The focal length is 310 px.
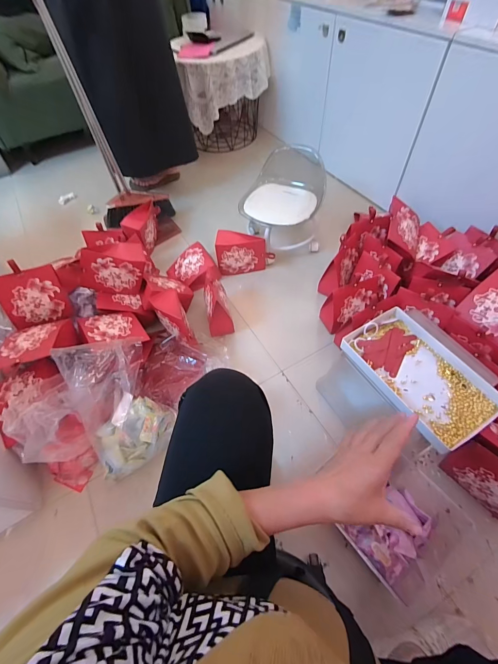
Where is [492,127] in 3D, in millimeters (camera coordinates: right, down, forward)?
(775, -650, 982)

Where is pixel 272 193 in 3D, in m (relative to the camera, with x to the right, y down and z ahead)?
(0.085, -0.508, 1.134)

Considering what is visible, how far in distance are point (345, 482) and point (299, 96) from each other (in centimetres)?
177.3

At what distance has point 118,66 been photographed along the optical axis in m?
1.076

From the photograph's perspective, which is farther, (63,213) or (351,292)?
(63,213)

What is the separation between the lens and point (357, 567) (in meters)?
0.651

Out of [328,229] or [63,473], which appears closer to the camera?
[63,473]

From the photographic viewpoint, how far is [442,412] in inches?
24.72

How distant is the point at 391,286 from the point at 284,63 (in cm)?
127.8

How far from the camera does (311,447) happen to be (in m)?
0.804

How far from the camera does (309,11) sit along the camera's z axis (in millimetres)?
1207

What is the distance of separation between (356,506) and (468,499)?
60.2 cm

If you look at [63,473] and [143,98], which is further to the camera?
[143,98]

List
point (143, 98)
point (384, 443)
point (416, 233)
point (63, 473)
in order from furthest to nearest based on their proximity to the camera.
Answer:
point (143, 98) → point (416, 233) → point (63, 473) → point (384, 443)

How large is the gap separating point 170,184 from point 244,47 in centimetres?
68.0

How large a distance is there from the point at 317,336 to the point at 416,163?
83.4cm

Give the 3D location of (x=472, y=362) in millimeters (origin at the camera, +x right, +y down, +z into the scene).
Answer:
(513, 71, 712)

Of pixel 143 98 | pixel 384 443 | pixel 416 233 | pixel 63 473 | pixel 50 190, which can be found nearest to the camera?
pixel 384 443

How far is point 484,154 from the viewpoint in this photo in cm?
103.4

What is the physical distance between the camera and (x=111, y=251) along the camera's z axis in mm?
895

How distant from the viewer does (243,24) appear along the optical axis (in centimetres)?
151.5

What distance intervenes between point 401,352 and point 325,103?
1.282 meters

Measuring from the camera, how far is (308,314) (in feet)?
3.568
